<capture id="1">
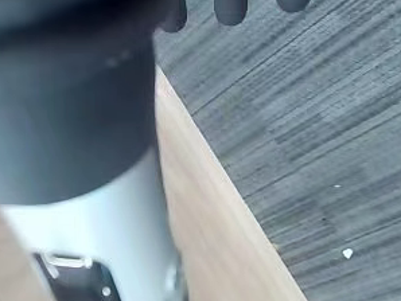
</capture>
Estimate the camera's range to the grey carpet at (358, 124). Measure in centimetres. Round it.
61
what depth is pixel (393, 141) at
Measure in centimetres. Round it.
60
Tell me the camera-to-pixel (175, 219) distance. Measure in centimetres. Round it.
76
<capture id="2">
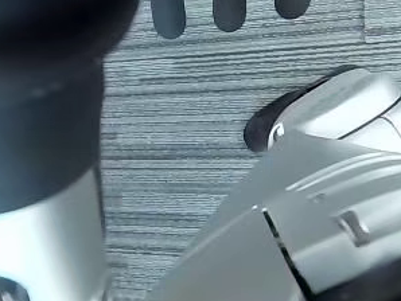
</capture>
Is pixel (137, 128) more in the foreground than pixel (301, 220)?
no
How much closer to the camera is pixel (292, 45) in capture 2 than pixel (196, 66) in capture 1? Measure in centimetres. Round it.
13
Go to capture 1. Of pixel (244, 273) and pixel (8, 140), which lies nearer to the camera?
pixel (8, 140)
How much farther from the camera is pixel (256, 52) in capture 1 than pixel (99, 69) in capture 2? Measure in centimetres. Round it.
59
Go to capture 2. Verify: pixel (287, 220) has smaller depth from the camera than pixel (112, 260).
yes
